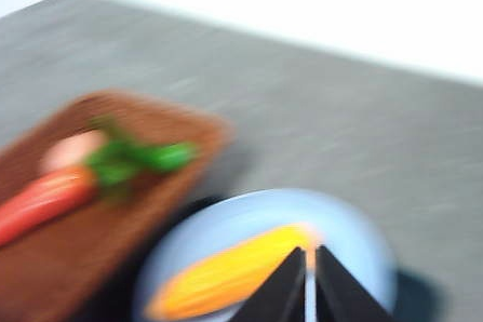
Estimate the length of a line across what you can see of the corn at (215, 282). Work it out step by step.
Real size ≈ 15.5 cm
Edge pixels: (144, 314), (316, 238)
Apparent size = √((316 - 144)² + (314 - 238)²) = 188 px
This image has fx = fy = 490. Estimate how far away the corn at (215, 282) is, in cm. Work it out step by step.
Depth = focal length × real size / apparent size = 490 × 15.5 / 188 = 40.4 cm
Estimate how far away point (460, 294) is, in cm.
43.6
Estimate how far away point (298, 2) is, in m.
0.78
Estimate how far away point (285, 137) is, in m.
0.62
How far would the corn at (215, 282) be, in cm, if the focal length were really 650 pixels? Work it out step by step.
Depth = focal length × real size / apparent size = 650 × 15.5 / 188 = 53.6 cm
